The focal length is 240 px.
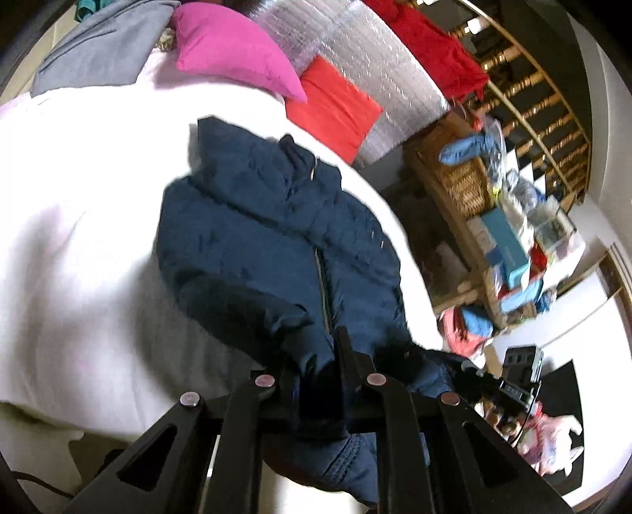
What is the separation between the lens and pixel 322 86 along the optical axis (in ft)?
2.47

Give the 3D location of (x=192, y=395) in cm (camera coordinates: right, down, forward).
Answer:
(-4.1, 4.2, 6.7)

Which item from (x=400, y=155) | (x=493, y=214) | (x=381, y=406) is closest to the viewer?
(x=381, y=406)

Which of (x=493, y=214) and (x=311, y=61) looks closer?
(x=311, y=61)

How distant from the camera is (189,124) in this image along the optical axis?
0.32 metres

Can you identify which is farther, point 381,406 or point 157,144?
point 157,144

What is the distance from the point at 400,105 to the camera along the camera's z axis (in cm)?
90.3

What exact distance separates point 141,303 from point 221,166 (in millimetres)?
193

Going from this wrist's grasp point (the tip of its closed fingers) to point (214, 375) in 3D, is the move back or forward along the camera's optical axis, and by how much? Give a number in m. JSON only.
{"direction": "forward", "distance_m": 0.056}

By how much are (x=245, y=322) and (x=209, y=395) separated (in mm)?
112

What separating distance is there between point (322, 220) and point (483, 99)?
146.7 cm

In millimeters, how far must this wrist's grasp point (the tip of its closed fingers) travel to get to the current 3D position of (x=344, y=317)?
212

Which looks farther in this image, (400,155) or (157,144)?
(400,155)

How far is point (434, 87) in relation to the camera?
788 millimetres

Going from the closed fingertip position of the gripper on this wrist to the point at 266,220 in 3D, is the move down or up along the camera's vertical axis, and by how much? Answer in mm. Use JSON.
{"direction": "up", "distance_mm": 101}

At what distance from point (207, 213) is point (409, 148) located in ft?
3.70

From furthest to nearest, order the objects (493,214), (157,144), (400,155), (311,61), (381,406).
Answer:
(400,155) > (493,214) > (311,61) > (157,144) > (381,406)

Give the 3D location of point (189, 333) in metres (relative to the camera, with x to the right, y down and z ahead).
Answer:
(-0.112, 0.055, 0.191)

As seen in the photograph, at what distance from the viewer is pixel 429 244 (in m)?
1.12

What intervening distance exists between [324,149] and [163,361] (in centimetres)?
78.8

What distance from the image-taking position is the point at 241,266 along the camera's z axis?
25.6 centimetres

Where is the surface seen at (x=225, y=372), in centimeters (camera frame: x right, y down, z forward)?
(-8.2, 9.2, 19.6)

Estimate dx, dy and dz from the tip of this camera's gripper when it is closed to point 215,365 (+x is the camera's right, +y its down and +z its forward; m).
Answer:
(-0.090, 0.049, 0.062)

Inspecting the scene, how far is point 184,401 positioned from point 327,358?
0.06m

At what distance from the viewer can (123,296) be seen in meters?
0.16

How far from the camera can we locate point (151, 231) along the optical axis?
204mm

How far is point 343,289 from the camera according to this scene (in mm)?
371
